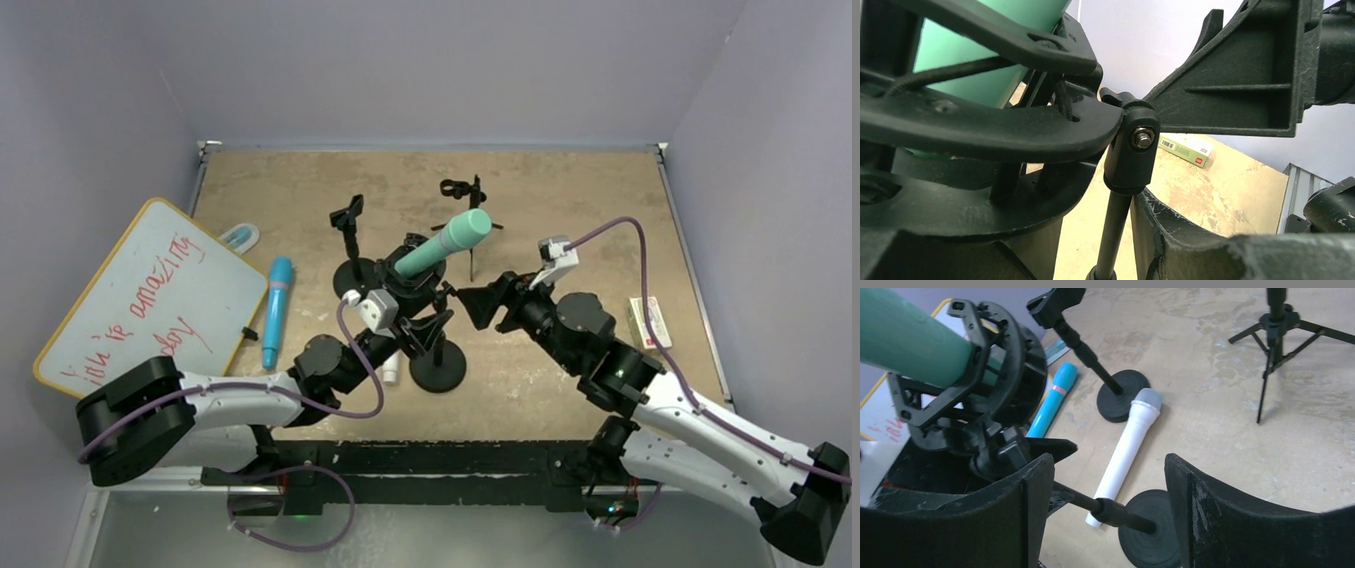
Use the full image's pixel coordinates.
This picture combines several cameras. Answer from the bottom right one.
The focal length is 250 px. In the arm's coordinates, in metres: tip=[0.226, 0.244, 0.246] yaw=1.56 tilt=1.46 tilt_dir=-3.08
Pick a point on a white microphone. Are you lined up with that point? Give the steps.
White microphone: pixel (1126, 451)
Where the gripper would land if lowered straight down: (1207, 525)
Gap right in the image ≈ -0.095 m
Gap up in the image ≈ 0.115 m
Image right, in the arm's axes = (cos(yaw), sin(yaw)) = (cos(1.56), sin(1.56)) = (0.011, 1.000)
Image up, in the arm's axes = (-sin(yaw), cos(yaw)) = (-1.000, 0.011)
Move = gap right * image right + gap up * image up = -0.095 * (0.011, 1.000) + 0.115 * (-1.000, 0.011) = (-0.116, -0.094) m
New position = tip + move = (0.226, 0.244) + (-0.116, -0.094) = (0.110, 0.150) m
Length of the move = sqrt((-0.116)^2 + (-0.094)^2) = 0.149 m
Lined up (within 0.02 m)? 0.149 >= 0.02, so no
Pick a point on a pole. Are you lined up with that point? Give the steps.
Pole: pixel (1108, 511)
Where the gripper would land if lowered straight down: (1207, 525)
Gap right in the image ≈ -0.068 m
Gap up in the image ≈ 0.000 m
Image right, in the arm's axes = (cos(yaw), sin(yaw)) = (cos(1.56), sin(1.56)) = (0.011, 1.000)
Image up, in the arm's axes = (-sin(yaw), cos(yaw)) = (-1.000, 0.011)
Move = gap right * image right + gap up * image up = -0.068 * (0.011, 1.000) + 0.000 * (-1.000, 0.011) = (-0.001, -0.068) m
New position = tip + move = (0.226, 0.244) + (-0.001, -0.068) = (0.225, 0.176) m
Length of the move = sqrt((-0.001)^2 + (-0.068)^2) = 0.068 m
Lined up (within 0.02 m)? 0.068 >= 0.02, so no
